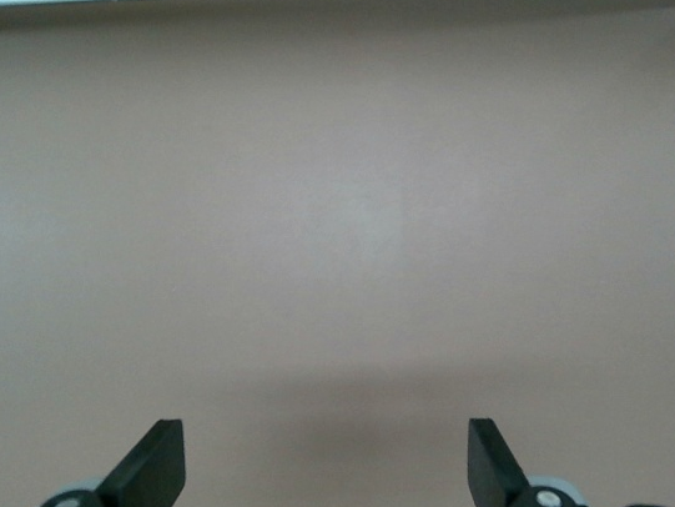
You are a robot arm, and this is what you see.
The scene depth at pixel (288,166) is 56.0cm.
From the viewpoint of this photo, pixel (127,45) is 58.5cm away.
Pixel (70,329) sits 57.3cm from the camera.
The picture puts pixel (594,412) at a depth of 51.4cm.
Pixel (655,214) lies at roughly 52.0cm from the camera.
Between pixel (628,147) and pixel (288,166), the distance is 38.5cm.
